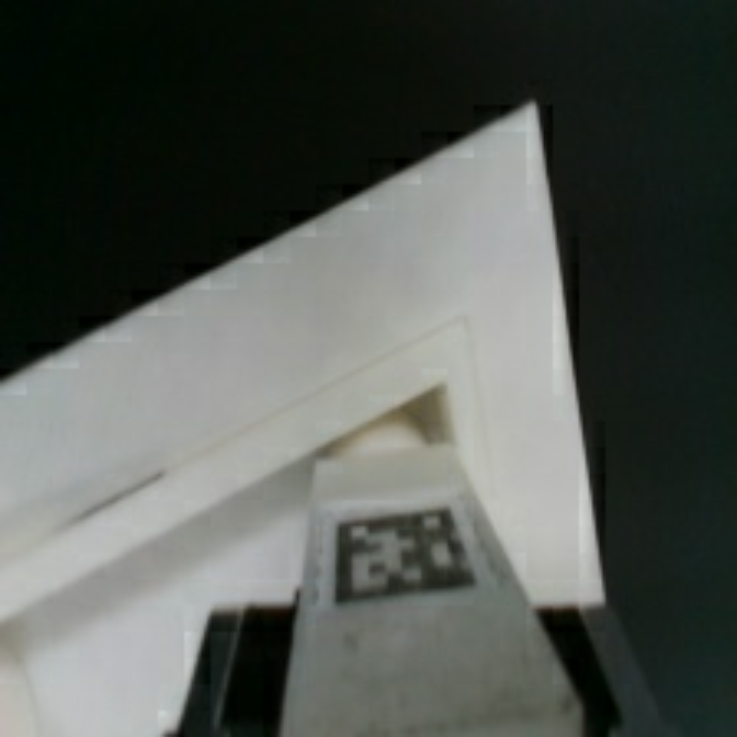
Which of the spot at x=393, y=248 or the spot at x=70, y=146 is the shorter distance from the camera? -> the spot at x=393, y=248
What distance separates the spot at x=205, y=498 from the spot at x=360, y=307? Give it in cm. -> about 4.1 cm
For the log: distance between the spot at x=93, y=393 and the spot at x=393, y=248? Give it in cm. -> about 6.6 cm
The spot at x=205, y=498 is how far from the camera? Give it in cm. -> about 11.4 cm
